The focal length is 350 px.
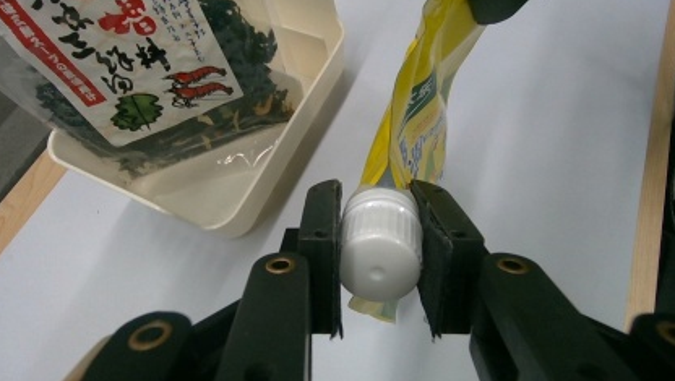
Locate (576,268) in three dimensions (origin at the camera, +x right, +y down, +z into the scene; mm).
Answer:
(179, 58, 261)

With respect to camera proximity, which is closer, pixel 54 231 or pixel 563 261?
pixel 563 261

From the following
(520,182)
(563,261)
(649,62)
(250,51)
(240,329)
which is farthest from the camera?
(649,62)

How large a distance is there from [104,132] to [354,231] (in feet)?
0.76

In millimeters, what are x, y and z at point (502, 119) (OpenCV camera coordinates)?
(150, -65, 320)

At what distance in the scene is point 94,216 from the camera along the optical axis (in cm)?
33.0

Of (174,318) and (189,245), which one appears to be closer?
(174,318)

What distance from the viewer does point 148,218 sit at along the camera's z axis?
0.32 metres

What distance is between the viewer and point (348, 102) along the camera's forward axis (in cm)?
34.8

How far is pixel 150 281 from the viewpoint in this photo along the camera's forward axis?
0.30 metres

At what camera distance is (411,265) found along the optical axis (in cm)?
8.6

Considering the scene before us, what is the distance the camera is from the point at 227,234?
0.909 feet

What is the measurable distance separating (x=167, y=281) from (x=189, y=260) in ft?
0.08

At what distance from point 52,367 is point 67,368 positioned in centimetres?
1.3

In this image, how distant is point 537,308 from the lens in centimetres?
6.0

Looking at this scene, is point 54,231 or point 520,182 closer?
point 520,182

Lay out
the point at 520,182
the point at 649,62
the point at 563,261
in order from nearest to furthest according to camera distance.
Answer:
the point at 563,261
the point at 520,182
the point at 649,62

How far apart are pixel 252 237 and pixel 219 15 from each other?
17.2 cm

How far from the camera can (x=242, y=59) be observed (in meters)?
0.24

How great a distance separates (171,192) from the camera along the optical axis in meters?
0.33

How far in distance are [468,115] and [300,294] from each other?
303mm

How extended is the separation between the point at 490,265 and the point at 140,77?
0.767ft

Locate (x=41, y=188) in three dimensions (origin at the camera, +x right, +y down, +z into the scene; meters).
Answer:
(-0.316, -0.002, 0.372)
